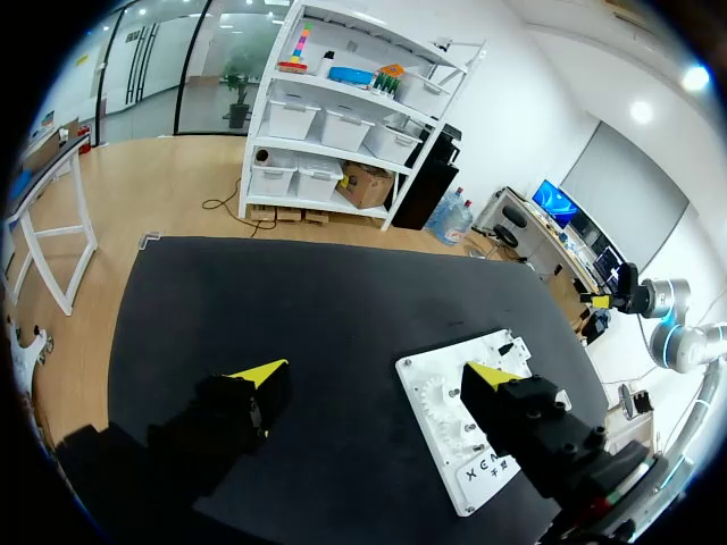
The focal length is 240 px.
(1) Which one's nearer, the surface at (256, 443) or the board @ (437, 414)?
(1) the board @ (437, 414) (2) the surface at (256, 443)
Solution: (2) the surface at (256, 443)
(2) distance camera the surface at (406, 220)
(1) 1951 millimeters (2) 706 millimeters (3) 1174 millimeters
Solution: (1) 1951 millimeters
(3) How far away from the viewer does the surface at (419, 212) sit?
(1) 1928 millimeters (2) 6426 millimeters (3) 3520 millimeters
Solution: (1) 1928 millimeters
